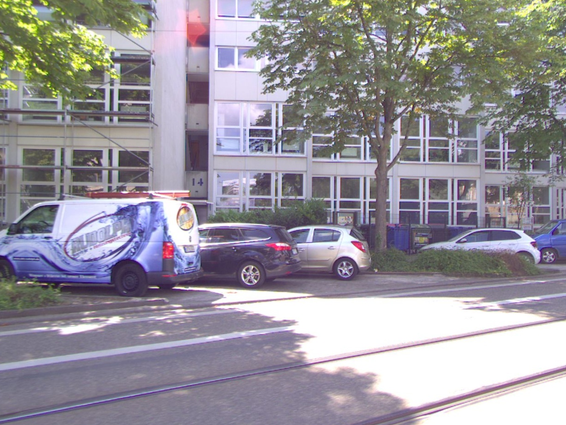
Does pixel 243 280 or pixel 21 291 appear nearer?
pixel 21 291

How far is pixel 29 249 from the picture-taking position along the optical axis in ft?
30.0

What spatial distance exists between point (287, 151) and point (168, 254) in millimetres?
17046

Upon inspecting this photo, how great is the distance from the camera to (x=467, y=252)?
14.3m

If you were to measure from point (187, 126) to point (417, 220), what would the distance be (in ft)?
44.8

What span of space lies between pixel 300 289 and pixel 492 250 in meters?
7.69

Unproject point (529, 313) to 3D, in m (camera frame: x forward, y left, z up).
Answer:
(7.50, -4.02, -1.59)

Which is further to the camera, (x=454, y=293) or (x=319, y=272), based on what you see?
(x=319, y=272)

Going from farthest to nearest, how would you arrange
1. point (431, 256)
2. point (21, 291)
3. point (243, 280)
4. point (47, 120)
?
1. point (47, 120)
2. point (431, 256)
3. point (243, 280)
4. point (21, 291)

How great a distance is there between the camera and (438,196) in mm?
28009

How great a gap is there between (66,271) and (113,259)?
1.02 meters

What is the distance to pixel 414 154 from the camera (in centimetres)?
2999

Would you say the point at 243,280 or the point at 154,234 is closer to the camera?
the point at 154,234

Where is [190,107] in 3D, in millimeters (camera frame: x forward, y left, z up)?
(25496, 5251, 5716)

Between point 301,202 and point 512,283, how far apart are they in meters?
10.6

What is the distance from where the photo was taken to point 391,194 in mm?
27623

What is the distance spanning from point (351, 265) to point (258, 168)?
13.8 meters

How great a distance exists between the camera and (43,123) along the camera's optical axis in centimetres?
1720

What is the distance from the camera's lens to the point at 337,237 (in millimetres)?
12426

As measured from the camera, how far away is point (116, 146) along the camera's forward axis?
57.8ft

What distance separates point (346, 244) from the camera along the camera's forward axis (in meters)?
12.3

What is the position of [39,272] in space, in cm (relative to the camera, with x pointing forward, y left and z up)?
(911, 498, -117)

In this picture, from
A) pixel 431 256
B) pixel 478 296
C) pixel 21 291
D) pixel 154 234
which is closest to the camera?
pixel 21 291
